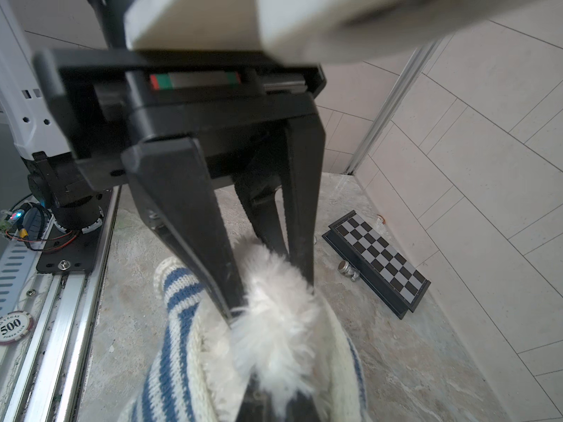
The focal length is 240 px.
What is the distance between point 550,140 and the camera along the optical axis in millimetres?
470

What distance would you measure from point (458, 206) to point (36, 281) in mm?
841

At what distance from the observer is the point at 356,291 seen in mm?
533

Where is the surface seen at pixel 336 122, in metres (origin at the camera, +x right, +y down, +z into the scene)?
(0.175, -0.262, 0.793)

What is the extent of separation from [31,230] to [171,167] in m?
0.486

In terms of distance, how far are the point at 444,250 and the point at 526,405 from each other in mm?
304

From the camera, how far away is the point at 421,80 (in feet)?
2.325

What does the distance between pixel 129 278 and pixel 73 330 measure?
0.313ft

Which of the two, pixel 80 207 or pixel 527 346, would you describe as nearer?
pixel 80 207

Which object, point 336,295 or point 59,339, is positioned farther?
point 336,295

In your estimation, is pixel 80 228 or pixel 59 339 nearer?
pixel 59 339

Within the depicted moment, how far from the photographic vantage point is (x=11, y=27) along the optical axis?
253mm

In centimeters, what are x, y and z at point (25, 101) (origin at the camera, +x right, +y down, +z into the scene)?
(-29.5, -11.9, 26.8)

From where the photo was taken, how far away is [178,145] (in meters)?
0.068

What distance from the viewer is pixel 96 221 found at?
40.8 cm

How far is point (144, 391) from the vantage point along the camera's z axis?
97mm

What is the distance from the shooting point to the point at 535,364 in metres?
0.453

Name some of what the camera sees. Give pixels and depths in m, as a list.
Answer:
- poker chip [12,326]: 0.284 m
